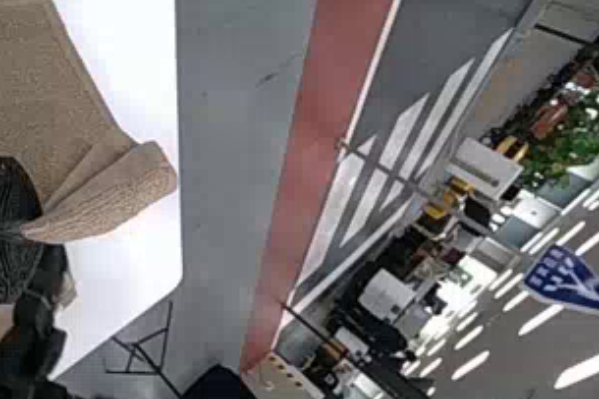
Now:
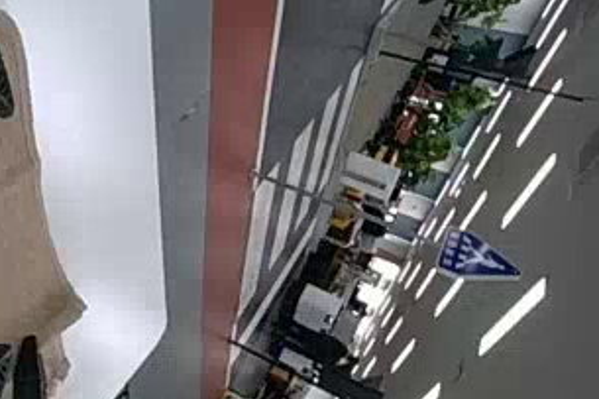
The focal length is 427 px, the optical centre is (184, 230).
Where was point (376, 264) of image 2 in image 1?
[468, 264]
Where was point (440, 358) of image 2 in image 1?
[510, 379]
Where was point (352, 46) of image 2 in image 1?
[503, 12]
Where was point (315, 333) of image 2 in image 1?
[377, 320]
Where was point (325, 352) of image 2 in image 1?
[382, 341]
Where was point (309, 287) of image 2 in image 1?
[382, 273]
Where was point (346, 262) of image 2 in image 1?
[432, 255]
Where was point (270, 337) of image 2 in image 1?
[329, 312]
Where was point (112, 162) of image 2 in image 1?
[123, 121]
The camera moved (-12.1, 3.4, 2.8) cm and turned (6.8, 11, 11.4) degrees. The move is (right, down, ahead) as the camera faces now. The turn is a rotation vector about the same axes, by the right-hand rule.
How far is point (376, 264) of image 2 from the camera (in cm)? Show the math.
In image 1: (468, 264)
Lens distortion: small
Without the rotation = (468, 264) rotated by (-6.8, -11, -11.4) degrees = (370, 265)
Shift in x = 370 - 376 = -6 px, too small to triangulate
Depth by eye ≈ 1076.9 cm
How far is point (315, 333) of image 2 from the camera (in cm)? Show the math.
In image 1: (377, 320)
Lens distortion: small
Without the rotation = (377, 320) rotated by (-6.8, -11, -11.4) degrees = (307, 335)
Shift in x = 307 - 315 = -8 px, too small to triangulate
Depth by eye ≈ 814.3 cm
